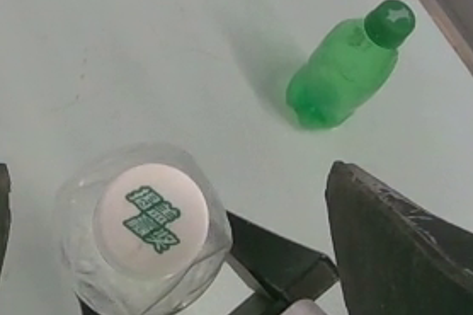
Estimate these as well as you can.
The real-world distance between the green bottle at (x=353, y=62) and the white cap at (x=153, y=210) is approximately 37.4 cm.
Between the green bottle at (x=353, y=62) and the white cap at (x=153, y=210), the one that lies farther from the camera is the green bottle.
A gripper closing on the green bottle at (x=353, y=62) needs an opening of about 5.8 cm.
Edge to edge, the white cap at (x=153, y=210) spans 2.9 cm.
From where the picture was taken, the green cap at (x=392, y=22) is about 46.3 cm away.
